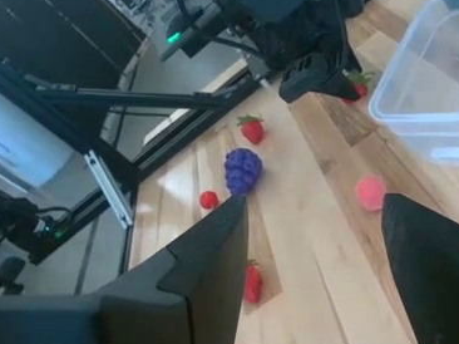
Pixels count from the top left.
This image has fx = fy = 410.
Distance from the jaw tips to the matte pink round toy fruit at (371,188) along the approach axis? 24.3cm
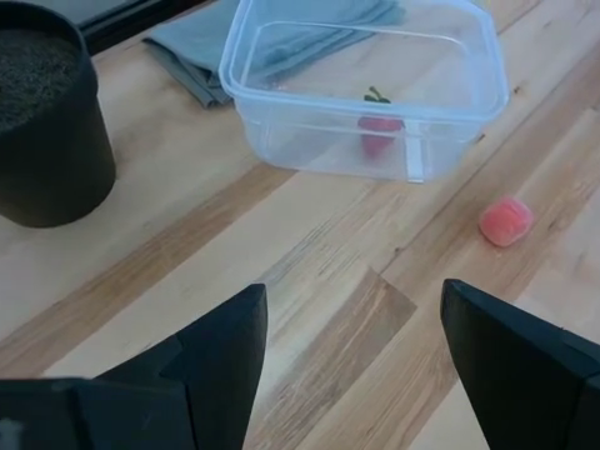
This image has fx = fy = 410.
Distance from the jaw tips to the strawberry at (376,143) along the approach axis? 16.9cm
